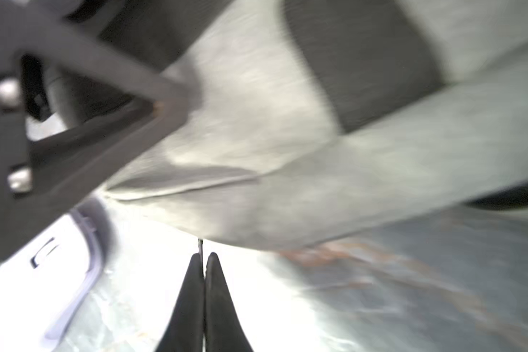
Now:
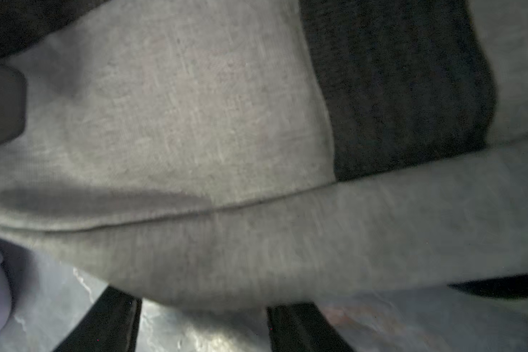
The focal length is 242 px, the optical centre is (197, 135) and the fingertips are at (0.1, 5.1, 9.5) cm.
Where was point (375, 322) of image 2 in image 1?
[367, 254]
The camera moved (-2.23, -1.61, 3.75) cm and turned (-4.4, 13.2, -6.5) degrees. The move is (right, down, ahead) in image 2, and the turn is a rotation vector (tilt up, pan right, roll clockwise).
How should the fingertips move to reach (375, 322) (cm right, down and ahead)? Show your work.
Match in image 1: (367, 254)
Lens distortion: small
With the camera's turn undone = (367, 254) rotated by (4.4, -13.2, 6.5) degrees = (279, 233)
Shift in x = 279 - 375 = -96 px
Pixels from centre = 279 - 197 = 82 px
Depth = (focal length × move right - pixels from centre × move ahead) / shift = (242 × (-2.23) - 82 × 3.75) / (-96) = (-539.66 - 307.5) / (-96) = -847.16 / (-96) = 8.8 cm
Right of the camera ≈ 6.5 cm
Down from the camera ≈ 6.4 cm
From the fingertips = (right, down, depth) - fingertips = (6.5, 6.4, 8.8) - (0.1, 5.1, 9.5) = (6.4, 1.3, -0.7) cm
If I closed now, would that point be between the fingertips? no
